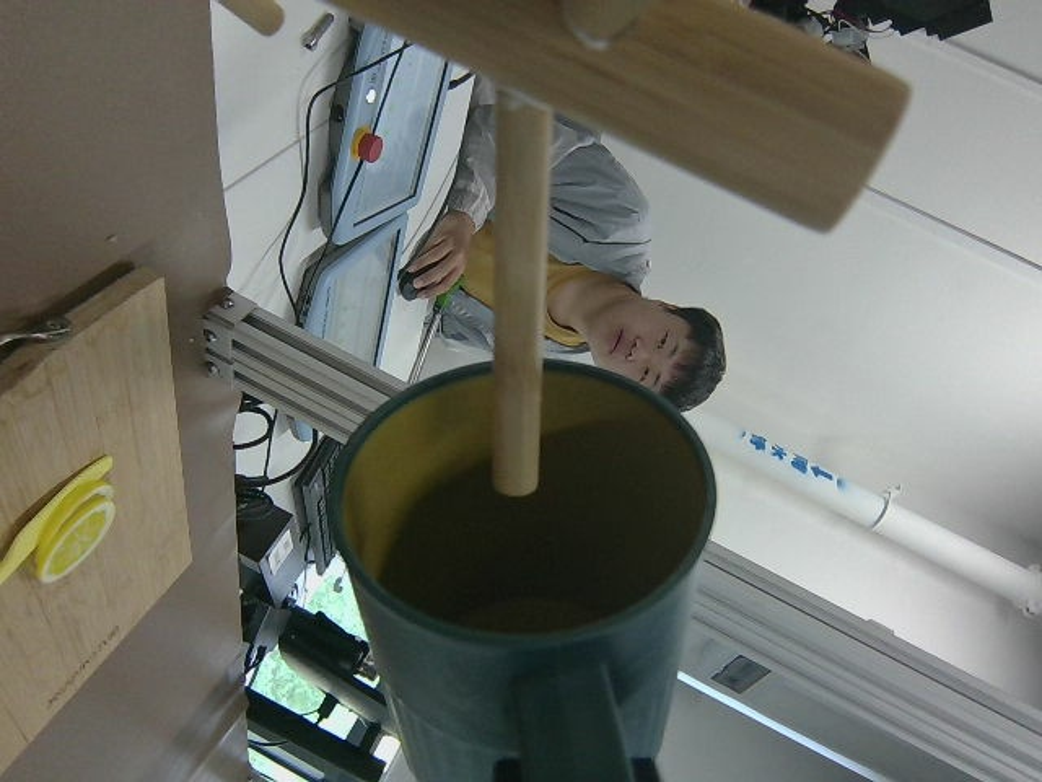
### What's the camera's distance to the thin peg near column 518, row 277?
14.2 cm

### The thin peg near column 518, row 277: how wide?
1.0 cm

